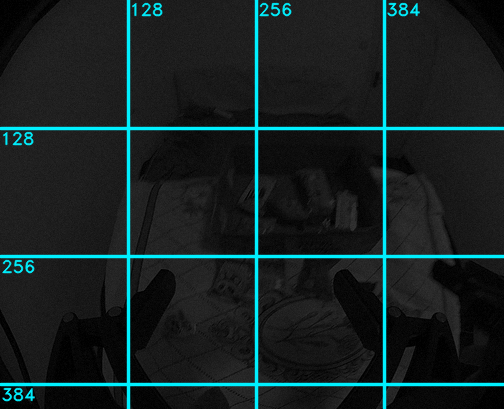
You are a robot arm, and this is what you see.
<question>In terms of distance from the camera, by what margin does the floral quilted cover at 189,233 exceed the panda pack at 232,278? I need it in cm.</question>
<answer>9.6 cm</answer>
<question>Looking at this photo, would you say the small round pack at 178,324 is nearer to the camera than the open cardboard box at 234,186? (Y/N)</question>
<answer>Y</answer>
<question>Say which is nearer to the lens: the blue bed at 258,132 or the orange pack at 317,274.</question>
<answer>the orange pack</answer>
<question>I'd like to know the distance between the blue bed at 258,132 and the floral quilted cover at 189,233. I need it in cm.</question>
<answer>106.1 cm</answer>
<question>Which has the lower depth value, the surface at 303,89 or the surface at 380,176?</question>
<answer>the surface at 380,176</answer>
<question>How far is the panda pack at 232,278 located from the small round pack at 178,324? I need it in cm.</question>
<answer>13.0 cm</answer>
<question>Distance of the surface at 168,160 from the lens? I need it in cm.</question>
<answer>104.5 cm</answer>
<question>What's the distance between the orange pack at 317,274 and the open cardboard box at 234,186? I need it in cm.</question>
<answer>28.7 cm</answer>
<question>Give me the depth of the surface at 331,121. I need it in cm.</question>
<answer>135.8 cm</answer>
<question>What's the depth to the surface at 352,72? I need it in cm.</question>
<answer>117.9 cm</answer>
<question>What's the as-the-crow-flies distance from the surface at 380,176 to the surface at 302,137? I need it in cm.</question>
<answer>82.2 cm</answer>
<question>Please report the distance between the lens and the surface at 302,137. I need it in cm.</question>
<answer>122.8 cm</answer>
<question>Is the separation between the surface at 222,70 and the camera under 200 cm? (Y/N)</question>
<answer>Y</answer>
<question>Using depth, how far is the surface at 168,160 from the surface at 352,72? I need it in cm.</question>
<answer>163.6 cm</answer>
